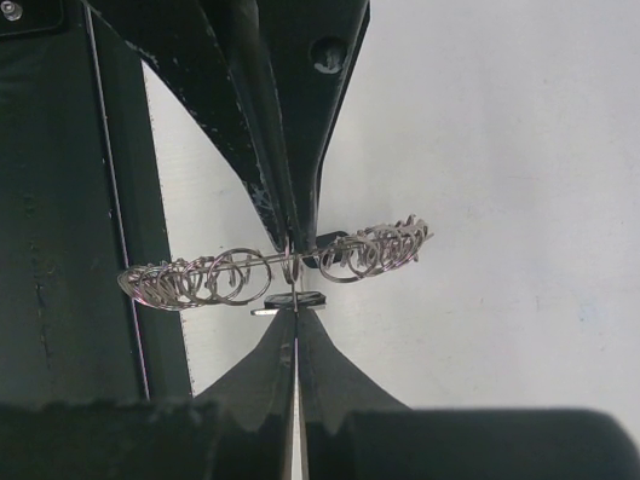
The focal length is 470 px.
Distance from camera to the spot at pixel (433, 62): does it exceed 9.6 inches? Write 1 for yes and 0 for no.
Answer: 1
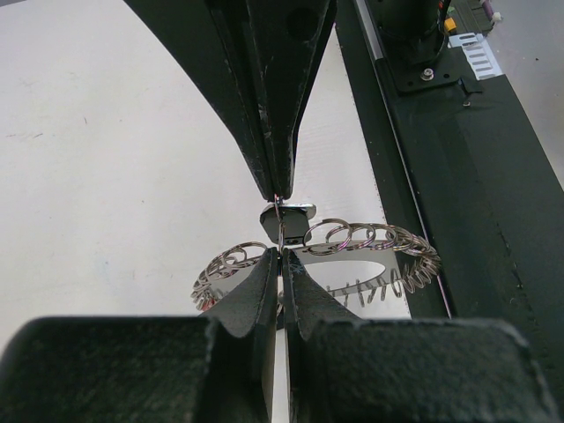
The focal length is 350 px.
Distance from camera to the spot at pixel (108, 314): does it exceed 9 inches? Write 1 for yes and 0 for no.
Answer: 1
